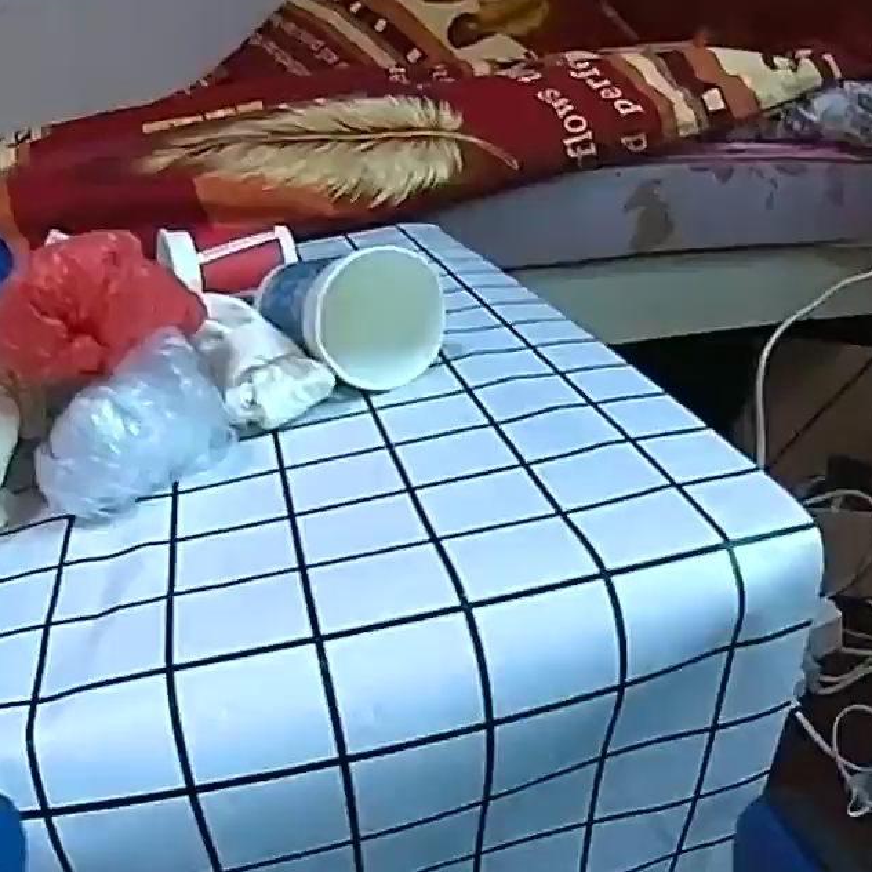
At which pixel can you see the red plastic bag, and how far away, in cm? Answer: (77, 312), 30 centimeters
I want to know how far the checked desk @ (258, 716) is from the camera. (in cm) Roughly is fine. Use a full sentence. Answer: The camera is separated from the checked desk @ (258, 716) by 24 centimeters.
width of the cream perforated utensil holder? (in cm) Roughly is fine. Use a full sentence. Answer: I don't see the cream perforated utensil holder anywhere in the frame.
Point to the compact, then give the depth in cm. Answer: I can't find the compact in this picture.
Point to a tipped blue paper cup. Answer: (360, 318)
